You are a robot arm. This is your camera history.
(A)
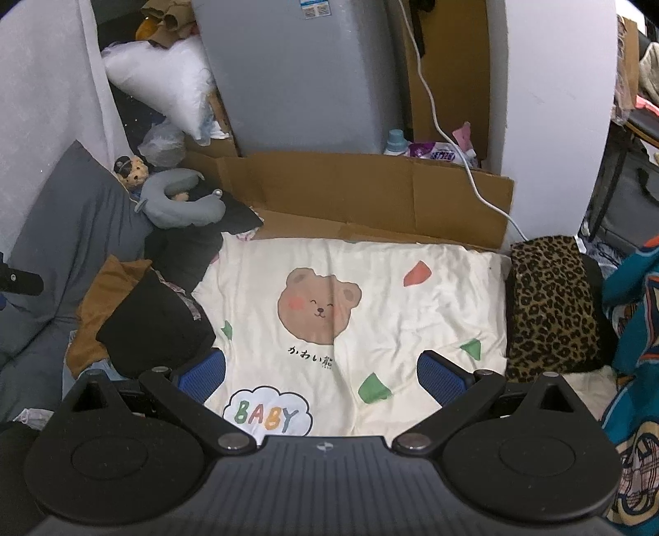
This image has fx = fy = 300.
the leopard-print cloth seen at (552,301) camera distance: 0.474 meters.
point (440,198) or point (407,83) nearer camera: Point (440,198).
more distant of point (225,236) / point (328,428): Point (225,236).
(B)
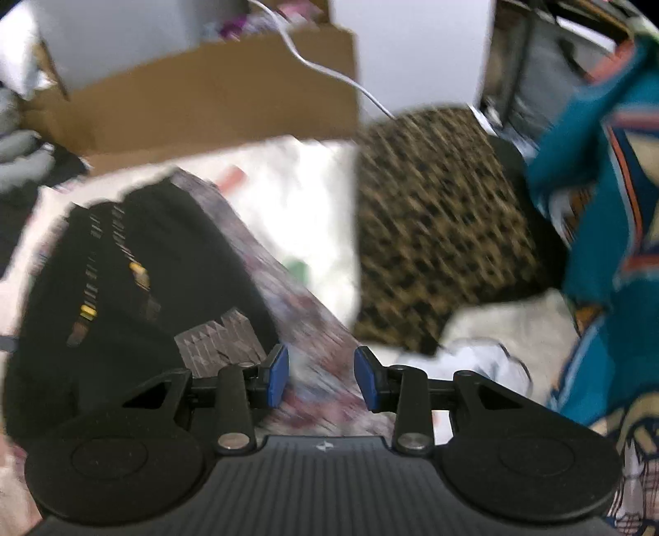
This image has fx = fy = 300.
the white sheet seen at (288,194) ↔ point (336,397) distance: 0.289 meters.
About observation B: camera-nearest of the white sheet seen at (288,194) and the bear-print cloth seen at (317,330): The bear-print cloth.
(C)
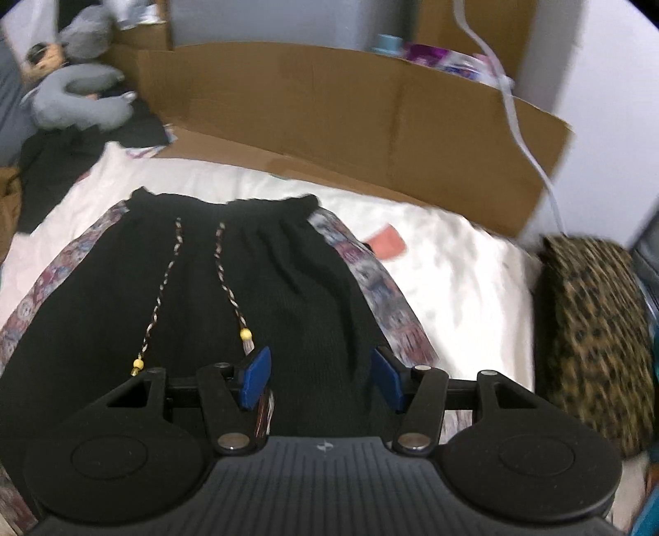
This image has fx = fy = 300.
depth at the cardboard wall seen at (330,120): 0.448 meters.
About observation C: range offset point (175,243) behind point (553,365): 0.095 meters.
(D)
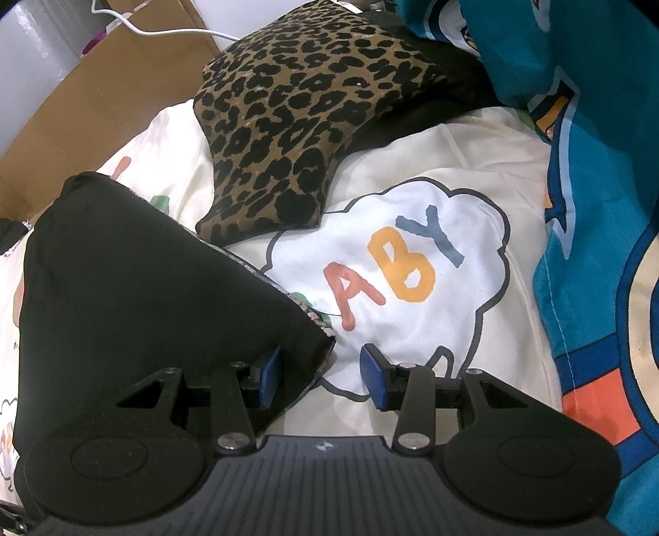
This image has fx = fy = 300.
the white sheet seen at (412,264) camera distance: 0.173 meters.
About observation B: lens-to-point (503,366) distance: 0.277 meters.
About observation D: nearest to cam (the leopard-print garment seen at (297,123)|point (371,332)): Point (371,332).
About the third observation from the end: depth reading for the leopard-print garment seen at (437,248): 0.300 meters.
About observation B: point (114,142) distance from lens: 0.598 meters.
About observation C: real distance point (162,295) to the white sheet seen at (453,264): 0.369 meters.
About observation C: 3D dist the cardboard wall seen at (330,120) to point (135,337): 0.428 meters.
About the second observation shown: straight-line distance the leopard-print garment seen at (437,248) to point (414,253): 0.025 meters.
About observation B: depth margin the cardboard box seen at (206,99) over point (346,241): 0.113 meters.
